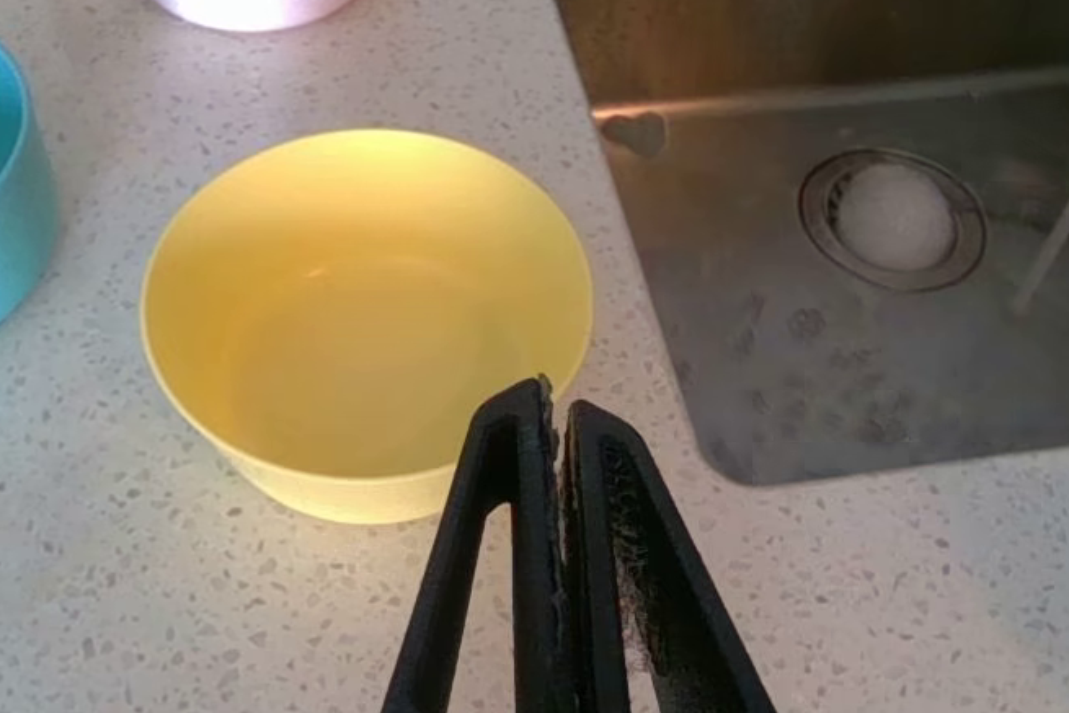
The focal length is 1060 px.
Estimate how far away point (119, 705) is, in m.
0.27
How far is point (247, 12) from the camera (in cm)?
39.2
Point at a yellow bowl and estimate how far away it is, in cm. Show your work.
Location: (366, 307)
Edges: (217, 449), (511, 166)
Span in pixels = √((511 - 217)² + (449 - 166)²) = 408 px
Real span ≈ 12.0 cm
Depth = focal length × real span / span in pixels = 1060 × 12.0 / 408 = 31.2 cm
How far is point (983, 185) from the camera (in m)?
0.64
